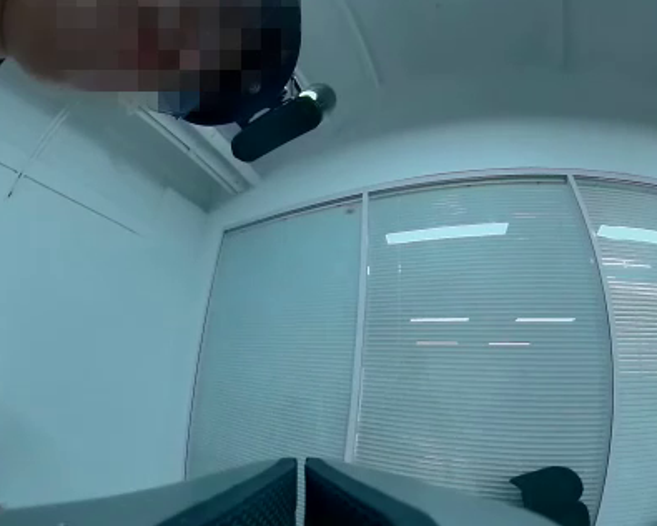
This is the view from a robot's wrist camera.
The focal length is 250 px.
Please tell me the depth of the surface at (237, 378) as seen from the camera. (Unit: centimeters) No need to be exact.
around 125 cm

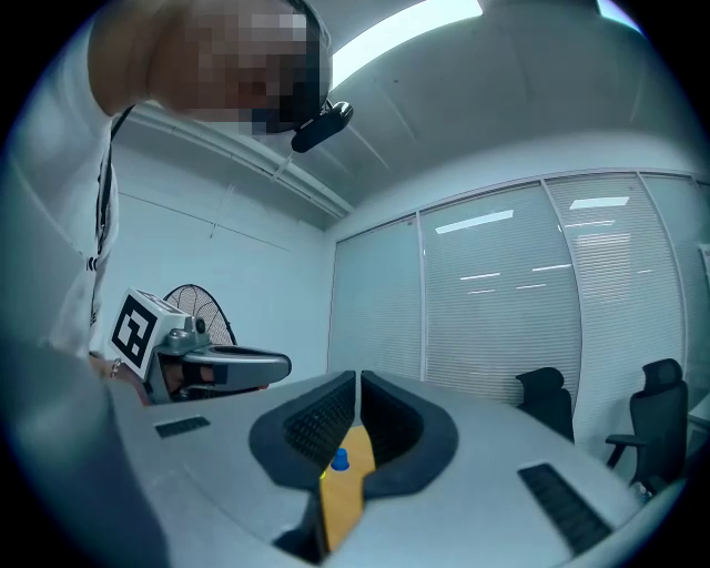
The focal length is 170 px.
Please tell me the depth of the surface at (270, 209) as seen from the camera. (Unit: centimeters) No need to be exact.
around 173 cm

